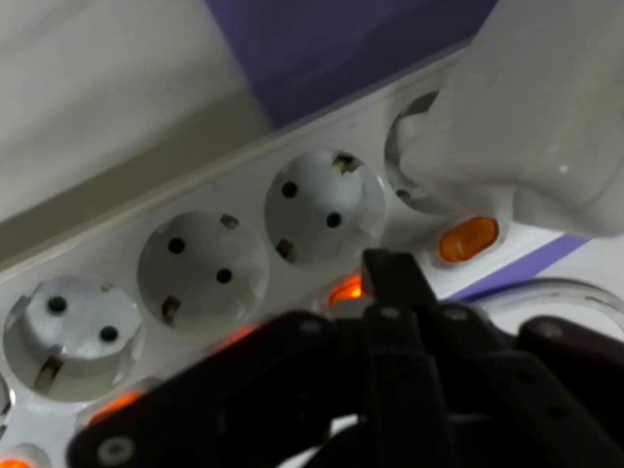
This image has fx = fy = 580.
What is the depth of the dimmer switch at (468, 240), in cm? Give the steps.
Real size ~ 2.3 cm
Edges: (437, 255), (499, 226)
Apparent size = sqrt((499 - 437)**2 + (255 - 226)**2) = 68 px
Depth = focal length * real size / apparent size = 580 * 2.3 / 68 = 19.6 cm
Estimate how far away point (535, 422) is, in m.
0.087
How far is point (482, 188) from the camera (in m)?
0.133
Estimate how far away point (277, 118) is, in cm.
21.1
